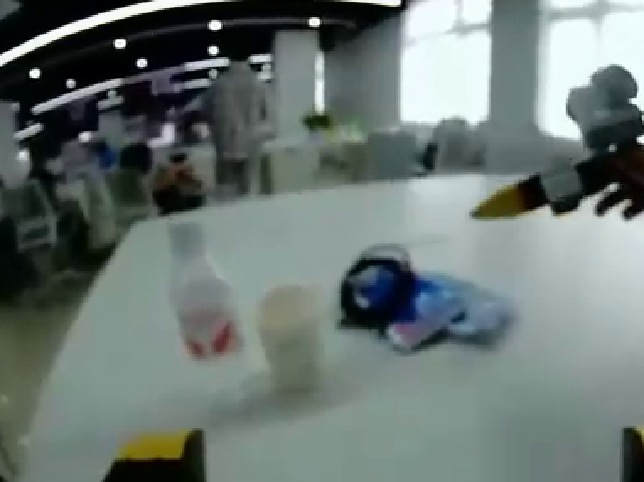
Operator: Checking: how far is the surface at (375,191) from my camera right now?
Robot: 3.7 ft.
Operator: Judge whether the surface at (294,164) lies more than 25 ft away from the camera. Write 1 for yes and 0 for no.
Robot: 0
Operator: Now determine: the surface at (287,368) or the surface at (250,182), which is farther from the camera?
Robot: The surface at (250,182).
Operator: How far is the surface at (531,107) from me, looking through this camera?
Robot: 8.4 ft.
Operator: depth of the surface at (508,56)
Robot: 8.8 ft.
